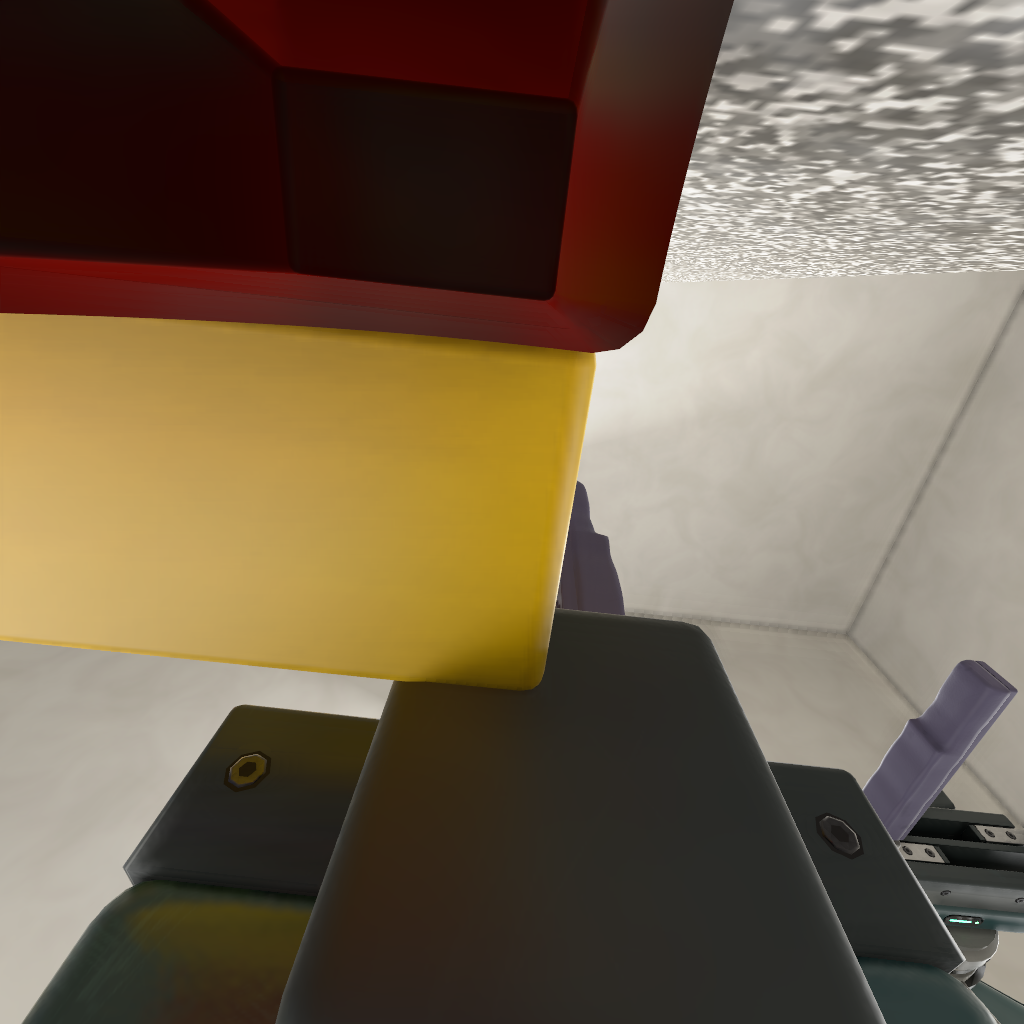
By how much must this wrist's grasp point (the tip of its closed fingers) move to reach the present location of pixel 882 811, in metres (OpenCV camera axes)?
(0.170, 0.149, 0.059)

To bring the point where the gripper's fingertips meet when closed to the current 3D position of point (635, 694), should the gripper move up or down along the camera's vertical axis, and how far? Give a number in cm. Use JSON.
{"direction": "down", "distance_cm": 2.1}

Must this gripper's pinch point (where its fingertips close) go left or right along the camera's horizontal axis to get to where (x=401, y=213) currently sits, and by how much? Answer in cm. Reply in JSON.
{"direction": "left", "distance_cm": 2.8}

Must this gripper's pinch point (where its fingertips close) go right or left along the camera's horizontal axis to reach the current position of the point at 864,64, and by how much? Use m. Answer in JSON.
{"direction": "right", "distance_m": 0.034}

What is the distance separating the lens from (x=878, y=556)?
337.3 cm

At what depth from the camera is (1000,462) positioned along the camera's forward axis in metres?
2.655

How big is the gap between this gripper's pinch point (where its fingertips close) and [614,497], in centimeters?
316.2

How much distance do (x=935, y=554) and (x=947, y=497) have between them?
363 millimetres

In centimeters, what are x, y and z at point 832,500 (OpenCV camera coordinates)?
(216.7, -7.8, 320.4)

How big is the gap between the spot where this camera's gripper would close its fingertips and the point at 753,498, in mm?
3460

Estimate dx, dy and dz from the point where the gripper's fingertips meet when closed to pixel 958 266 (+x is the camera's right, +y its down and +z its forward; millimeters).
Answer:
(195, -106, 47)

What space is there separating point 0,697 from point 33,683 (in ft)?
0.415

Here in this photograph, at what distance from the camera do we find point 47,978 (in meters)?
1.540

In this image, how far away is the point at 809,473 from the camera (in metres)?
3.128

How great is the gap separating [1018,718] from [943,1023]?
11.972 feet

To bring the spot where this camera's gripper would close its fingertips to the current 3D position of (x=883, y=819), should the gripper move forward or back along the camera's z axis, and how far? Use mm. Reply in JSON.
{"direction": "forward", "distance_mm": 58}

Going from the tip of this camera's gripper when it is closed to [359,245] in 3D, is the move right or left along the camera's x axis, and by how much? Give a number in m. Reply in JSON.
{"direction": "left", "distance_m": 0.036}

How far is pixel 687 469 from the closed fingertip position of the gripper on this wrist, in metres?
3.207

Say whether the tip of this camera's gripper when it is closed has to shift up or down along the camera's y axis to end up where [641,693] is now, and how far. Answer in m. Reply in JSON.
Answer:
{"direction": "down", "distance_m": 0.021}

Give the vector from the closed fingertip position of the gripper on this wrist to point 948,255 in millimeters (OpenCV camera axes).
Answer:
(166, -97, 20)
